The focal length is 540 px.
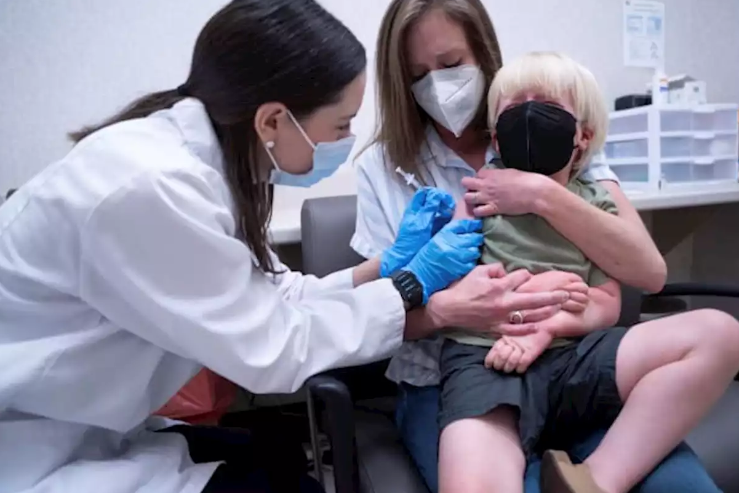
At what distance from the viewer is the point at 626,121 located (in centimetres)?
211

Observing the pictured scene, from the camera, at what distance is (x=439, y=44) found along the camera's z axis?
123 centimetres

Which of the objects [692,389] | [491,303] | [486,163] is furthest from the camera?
[486,163]

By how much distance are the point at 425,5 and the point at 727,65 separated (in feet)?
6.60

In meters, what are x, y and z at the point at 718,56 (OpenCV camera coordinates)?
(1.61, -0.87, 2.48)

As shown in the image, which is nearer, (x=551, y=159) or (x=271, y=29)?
(x=271, y=29)

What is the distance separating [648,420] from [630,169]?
4.85 ft

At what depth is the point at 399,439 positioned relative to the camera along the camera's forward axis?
125cm

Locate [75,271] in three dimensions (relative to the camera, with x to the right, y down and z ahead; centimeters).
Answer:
(-45, 4, 84)

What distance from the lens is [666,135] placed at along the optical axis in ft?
6.68

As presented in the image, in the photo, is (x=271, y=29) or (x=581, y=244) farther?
(x=581, y=244)

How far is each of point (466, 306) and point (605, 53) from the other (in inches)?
69.7

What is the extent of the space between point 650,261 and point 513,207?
0.98ft

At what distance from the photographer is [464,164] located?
1336 mm

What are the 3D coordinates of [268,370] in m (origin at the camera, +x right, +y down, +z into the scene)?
(-0.17, 0.21, 0.91)

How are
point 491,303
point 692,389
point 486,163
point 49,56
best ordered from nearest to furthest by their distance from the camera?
point 692,389
point 491,303
point 486,163
point 49,56

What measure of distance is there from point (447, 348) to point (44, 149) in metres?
1.52

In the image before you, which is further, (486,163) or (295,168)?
(486,163)

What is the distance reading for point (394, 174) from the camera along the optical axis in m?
1.31

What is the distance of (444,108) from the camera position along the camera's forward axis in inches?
49.2

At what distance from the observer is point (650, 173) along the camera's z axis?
200 centimetres

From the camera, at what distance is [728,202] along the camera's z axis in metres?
2.02

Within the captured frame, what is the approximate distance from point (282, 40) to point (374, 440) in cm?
87
